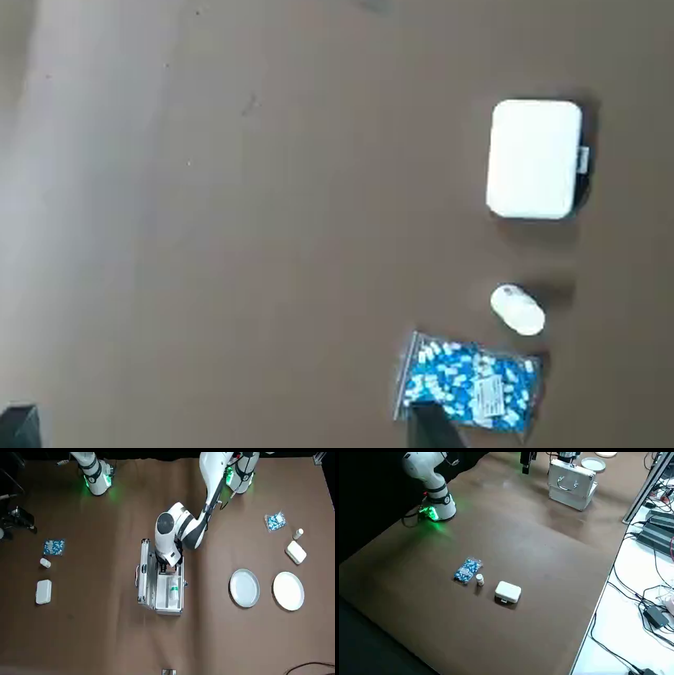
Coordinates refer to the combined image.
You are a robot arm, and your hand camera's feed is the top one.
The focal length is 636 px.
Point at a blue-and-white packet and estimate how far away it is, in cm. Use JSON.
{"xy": [482, 386], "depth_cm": 63.5}
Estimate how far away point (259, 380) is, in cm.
64.6
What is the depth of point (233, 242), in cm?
62.4
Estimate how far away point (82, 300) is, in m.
0.64
